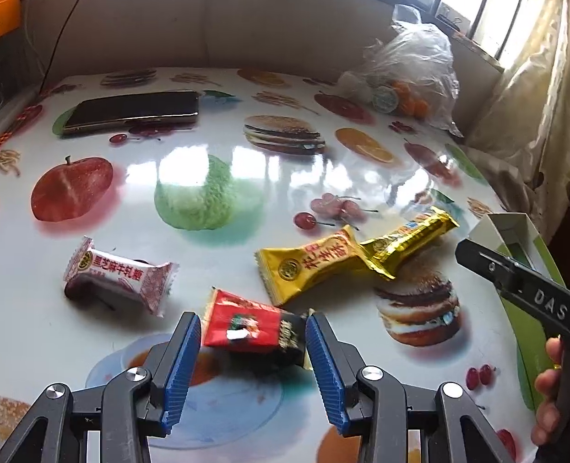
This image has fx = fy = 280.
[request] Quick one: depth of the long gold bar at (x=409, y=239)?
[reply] 0.209 m
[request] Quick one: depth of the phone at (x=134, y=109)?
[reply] 0.267 m
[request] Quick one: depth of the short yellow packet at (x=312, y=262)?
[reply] 0.178 m
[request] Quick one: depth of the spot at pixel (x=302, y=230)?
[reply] 0.216 m
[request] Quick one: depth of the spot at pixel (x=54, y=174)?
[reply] 0.192 m
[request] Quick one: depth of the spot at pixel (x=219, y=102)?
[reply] 0.325 m
